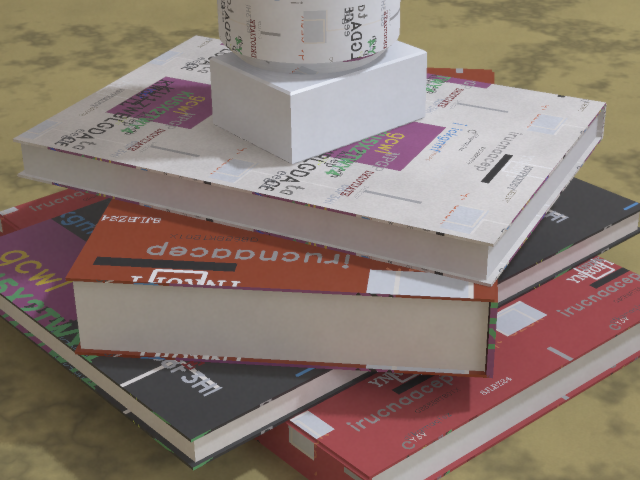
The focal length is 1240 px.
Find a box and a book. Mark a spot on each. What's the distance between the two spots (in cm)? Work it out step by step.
Box: at (318, 102), depth ~ 40.3 cm
Book: at (341, 199), depth ~ 38.4 cm
Offset in the image plane ~ 3.3 cm
Depth offset = 40.3 - 38.4 = 1.9 cm
Straight-line distance = sqrt(offset in the image plane**2 + depth offset**2) = sqrt(3.3**2 + 1.9**2) = 3.8 cm
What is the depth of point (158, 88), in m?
0.469
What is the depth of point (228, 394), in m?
0.366
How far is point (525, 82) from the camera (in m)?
0.659
